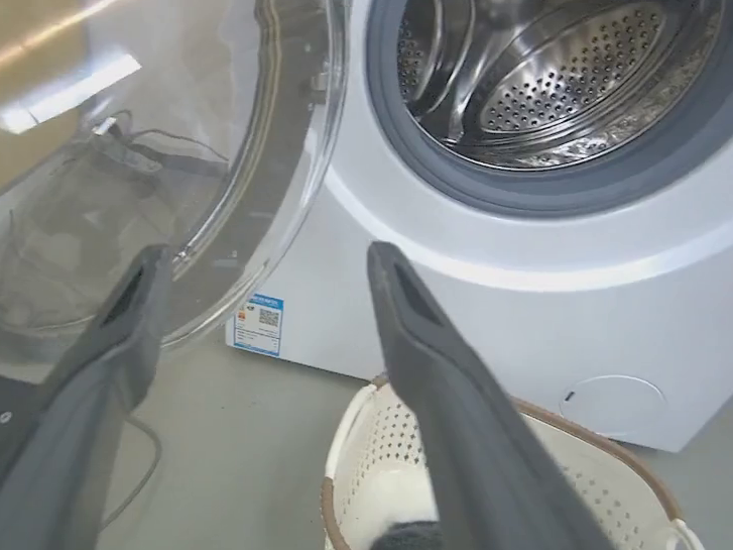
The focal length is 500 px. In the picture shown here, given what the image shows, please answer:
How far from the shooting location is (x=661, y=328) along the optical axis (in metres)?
0.588

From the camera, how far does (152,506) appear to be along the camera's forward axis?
22.04 inches

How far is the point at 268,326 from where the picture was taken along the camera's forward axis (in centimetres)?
67.6

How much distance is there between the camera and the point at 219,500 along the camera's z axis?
57.9cm

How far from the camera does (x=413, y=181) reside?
53.6cm

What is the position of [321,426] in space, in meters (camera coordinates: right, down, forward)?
(-0.063, 0.201, 0.674)

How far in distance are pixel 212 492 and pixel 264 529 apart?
75 millimetres

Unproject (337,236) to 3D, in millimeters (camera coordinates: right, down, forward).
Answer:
(-35, -43, 568)

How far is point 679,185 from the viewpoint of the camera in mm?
509

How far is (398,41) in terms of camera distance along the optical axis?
0.457 meters

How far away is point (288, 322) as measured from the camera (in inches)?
26.17

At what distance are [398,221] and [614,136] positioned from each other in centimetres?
22.3

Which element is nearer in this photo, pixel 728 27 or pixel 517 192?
pixel 728 27

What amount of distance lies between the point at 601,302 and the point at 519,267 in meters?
0.090

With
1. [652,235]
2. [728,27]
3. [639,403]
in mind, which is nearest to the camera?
[728,27]

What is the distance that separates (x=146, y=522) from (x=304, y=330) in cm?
29.1

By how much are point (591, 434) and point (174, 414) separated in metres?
0.493

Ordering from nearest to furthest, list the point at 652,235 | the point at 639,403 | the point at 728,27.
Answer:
the point at 728,27 < the point at 652,235 < the point at 639,403

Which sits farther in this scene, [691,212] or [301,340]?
[301,340]

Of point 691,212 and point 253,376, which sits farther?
point 253,376

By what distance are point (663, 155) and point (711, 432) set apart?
0.495 meters

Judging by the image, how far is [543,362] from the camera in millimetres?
644

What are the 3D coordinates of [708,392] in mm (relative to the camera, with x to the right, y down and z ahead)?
(388, 133, 638)
